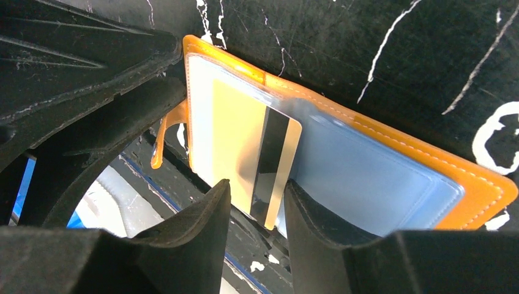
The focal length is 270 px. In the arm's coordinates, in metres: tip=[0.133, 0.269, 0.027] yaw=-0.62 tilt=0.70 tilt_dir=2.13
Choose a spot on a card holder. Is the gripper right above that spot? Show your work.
Card holder: pixel (491, 190)
Going straight down, the gripper lands at: (260, 180)
Offset right in the picture ≈ 0.092 m
Offset up in the picture ≈ 0.040 m, after correcting for the viewing angle (in raw pixels, the point is below the landing spot)
Picture right, in the arm's axes = (cos(yaw), sin(yaw)) = (cos(-0.62), sin(-0.62)) = (0.814, -0.581)
Picture up, in the arm's axes = (-sin(yaw), cos(yaw)) = (0.581, 0.814)
Move = offset right × picture right + offset up × picture up = 0.092 × (0.814, -0.581) + 0.040 × (0.581, 0.814) = (0.098, -0.021) m
Target = tip + move = (0.133, 0.269) + (0.098, -0.021) = (0.231, 0.248) m
Distance to move = √(0.098² + (-0.021)²) = 0.100 m
Lined up (within 0.02 m)? 0.100 ≥ 0.02, so no
